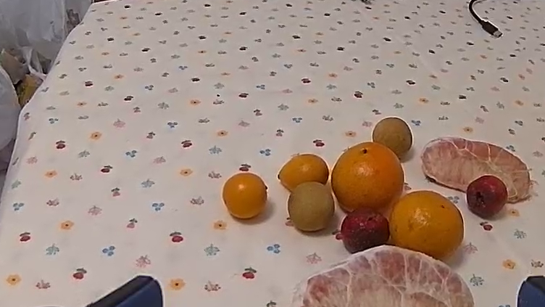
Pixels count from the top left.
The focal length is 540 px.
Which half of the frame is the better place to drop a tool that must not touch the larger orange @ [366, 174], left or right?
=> Left
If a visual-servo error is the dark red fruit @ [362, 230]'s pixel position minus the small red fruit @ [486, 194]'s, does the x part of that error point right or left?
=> Left
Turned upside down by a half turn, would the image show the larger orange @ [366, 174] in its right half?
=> No
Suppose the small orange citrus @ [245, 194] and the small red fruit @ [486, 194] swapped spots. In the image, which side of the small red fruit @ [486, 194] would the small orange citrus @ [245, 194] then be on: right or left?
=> Right
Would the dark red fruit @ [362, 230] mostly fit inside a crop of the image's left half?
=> No
